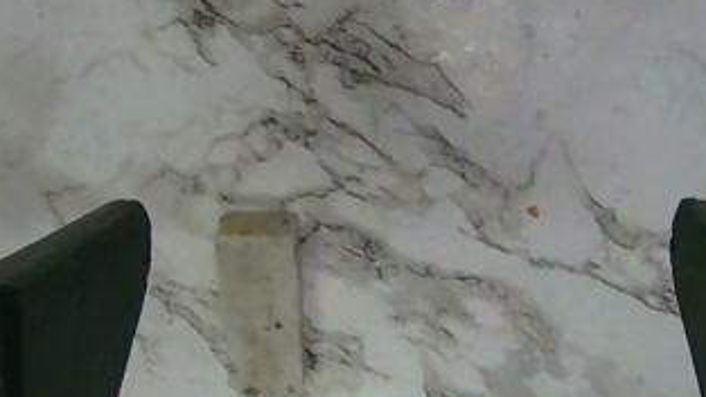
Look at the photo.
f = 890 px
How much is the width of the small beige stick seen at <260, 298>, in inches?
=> 0.9 in
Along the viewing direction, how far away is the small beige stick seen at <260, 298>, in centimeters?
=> 23.0 cm
